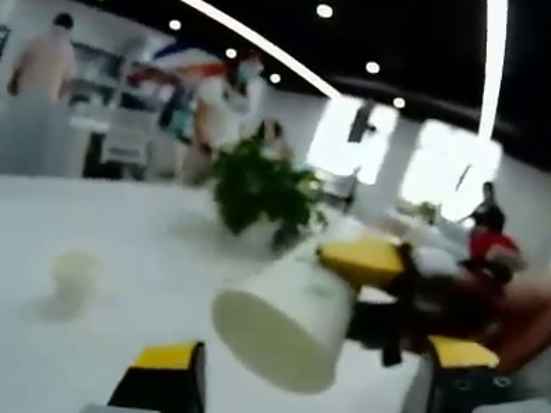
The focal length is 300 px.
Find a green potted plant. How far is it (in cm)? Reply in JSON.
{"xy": [258, 186], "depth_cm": 74.4}
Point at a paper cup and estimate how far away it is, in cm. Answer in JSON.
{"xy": [283, 319], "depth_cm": 12.5}
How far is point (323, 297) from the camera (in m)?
0.141
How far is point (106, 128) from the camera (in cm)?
222.5
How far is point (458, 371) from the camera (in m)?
0.078
